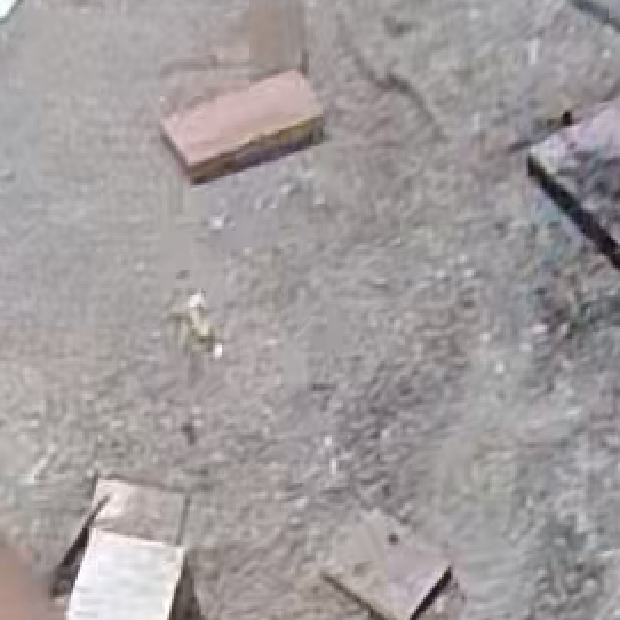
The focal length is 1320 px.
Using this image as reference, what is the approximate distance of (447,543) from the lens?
0.52m

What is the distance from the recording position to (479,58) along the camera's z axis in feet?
2.33

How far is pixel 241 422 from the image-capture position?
1.831ft

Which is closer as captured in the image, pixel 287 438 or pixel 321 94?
pixel 287 438

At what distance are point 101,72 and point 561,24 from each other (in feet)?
0.82

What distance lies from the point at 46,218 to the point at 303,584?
238 mm

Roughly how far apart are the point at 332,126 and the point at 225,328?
14.0 cm

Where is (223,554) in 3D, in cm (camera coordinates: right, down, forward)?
(-3.4, 9.6, 51.5)

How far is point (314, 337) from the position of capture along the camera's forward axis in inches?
23.20

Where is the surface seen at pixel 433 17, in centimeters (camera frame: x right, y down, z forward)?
(6.8, -16.1, 74.7)

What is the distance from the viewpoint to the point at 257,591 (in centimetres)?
50.9

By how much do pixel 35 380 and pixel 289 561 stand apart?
15.1 centimetres

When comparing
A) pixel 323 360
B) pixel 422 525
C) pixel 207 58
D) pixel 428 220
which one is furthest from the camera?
pixel 207 58

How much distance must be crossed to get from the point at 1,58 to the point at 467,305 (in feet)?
0.95

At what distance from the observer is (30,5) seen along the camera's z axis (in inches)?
31.64

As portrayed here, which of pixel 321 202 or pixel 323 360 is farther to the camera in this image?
pixel 321 202

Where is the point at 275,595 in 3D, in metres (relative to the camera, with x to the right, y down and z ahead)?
(-0.013, 0.111, 0.507)

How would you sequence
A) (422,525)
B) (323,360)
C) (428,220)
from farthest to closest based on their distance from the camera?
(428,220) → (323,360) → (422,525)

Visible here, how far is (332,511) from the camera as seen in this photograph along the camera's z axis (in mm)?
533

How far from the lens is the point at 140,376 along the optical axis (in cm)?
57.5

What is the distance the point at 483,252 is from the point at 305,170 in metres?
0.10

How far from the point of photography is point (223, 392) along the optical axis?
1.868 feet

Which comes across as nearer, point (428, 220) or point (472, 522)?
point (472, 522)
